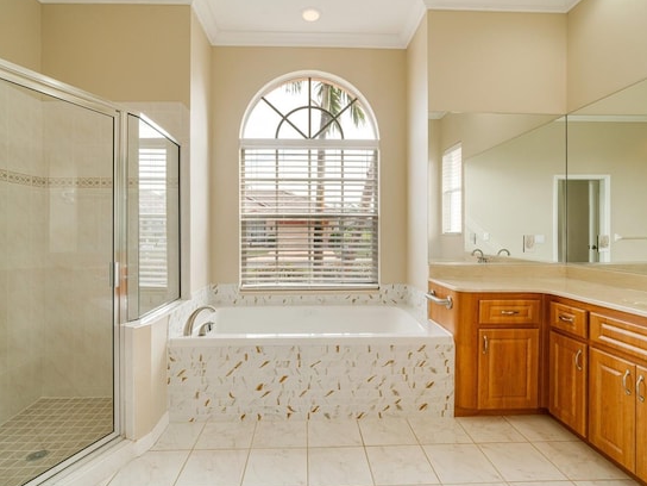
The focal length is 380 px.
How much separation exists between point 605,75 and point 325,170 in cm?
209

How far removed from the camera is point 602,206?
2519mm

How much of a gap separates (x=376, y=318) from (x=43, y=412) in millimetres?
2323

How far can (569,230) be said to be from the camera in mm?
2737

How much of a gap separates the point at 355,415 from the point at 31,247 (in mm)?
2180

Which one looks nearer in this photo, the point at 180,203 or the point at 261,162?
the point at 180,203

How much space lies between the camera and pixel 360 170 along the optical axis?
3355 mm

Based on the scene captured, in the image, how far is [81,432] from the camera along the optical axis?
197cm

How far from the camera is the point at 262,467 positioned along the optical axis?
1.89 m

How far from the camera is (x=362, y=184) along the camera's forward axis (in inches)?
132

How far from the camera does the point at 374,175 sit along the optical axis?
3.36 metres

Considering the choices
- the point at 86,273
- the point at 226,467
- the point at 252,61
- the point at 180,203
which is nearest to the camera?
the point at 226,467

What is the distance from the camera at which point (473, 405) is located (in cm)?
234

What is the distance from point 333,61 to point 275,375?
8.46 ft

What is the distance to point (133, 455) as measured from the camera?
196cm

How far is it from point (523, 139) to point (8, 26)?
363 cm

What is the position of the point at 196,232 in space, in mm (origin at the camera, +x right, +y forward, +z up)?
(-955, 2833, 77)

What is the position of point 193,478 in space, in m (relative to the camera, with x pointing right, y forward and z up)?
(-0.62, 1.80, -1.12)

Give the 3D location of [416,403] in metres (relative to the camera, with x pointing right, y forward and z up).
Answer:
(0.59, 2.37, -1.00)

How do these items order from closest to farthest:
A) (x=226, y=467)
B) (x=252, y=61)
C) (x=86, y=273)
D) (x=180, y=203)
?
(x=226, y=467) < (x=86, y=273) < (x=180, y=203) < (x=252, y=61)

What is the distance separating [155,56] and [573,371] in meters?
3.31

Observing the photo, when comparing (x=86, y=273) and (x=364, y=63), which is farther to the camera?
(x=364, y=63)

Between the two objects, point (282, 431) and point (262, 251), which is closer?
point (282, 431)
